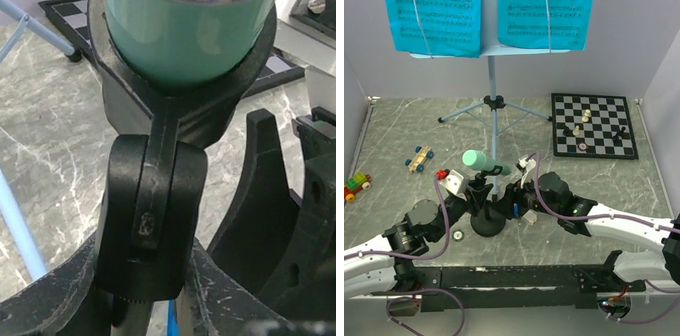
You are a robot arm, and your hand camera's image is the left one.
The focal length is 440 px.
Question: Tell me how far into the scene the spot at pixel (276, 244) sits, measured from the camera.
Answer: 9.0 inches

Question: Looking at this photo, what's the depth of the spot at pixel (163, 29)?
Answer: 3.2 inches

Question: is the spot at pixel (224, 47) behind the spot at pixel (30, 115) depth-wise
Reply YES or NO.
Answer: NO

Question: Is the spot at pixel (282, 183) nearer the camera than the spot at pixel (325, 76), or is it the reverse?
Answer: The spot at pixel (325, 76)

Question: Find out if the spot at pixel (223, 68) is farther than 2 inches from the camera
Reply YES or NO.
Answer: YES

